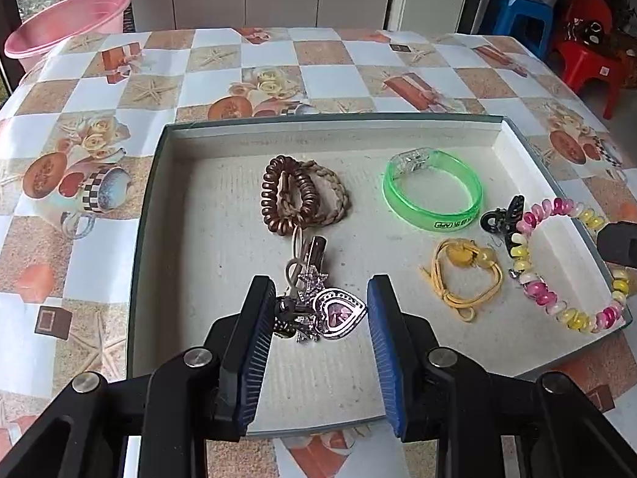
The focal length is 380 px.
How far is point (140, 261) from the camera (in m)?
0.182
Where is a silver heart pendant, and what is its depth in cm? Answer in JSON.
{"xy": [339, 310], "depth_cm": 14.5}
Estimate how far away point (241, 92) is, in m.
0.356
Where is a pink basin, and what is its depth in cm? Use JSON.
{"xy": [95, 11], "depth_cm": 89.8}
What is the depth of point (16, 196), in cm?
22.8
